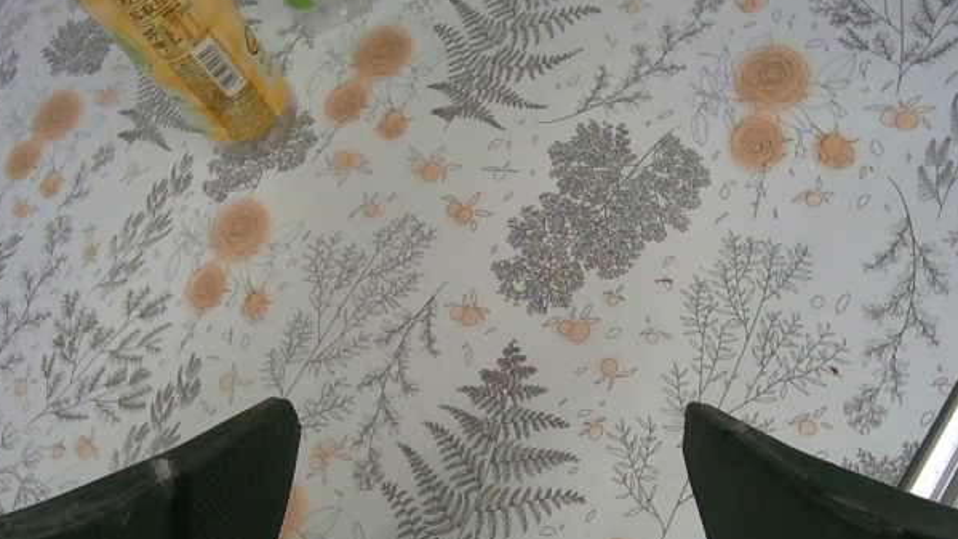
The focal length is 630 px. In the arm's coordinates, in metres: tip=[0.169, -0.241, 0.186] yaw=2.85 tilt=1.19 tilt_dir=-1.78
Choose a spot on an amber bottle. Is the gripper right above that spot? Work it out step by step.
Amber bottle: pixel (184, 37)
Spot straight below the gripper: (562, 476)
Offset right in the picture ≈ -0.171 m
Offset up in the picture ≈ 0.208 m
Picture right, in the arm's axes = (cos(yaw), sin(yaw)) = (cos(2.85), sin(2.85)) = (-0.958, 0.287)
Picture up, in the arm's axes = (-sin(yaw), cos(yaw)) = (-0.287, -0.958)
Move = offset right × picture right + offset up × picture up = -0.171 × (-0.958, 0.287) + 0.208 × (-0.287, -0.958) = (0.104, -0.248) m
New position = tip + move = (0.169, -0.241) + (0.104, -0.248) = (0.273, -0.489) m
Length of the move = √(0.104² + (-0.248)²) = 0.269 m
Lined up (within 0.02 m)? 0.269 ≥ 0.02, so no
